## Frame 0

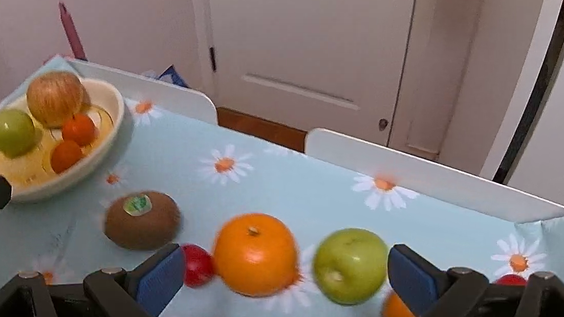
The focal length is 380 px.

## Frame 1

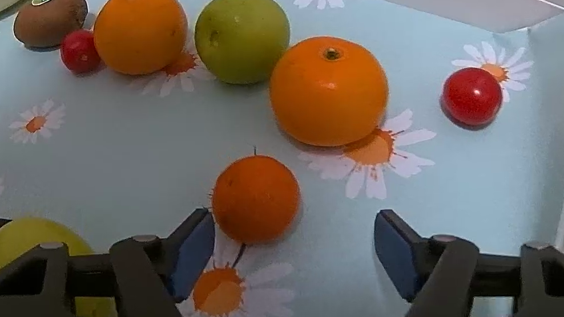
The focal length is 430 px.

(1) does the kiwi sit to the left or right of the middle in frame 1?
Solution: left
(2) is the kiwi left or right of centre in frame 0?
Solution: left
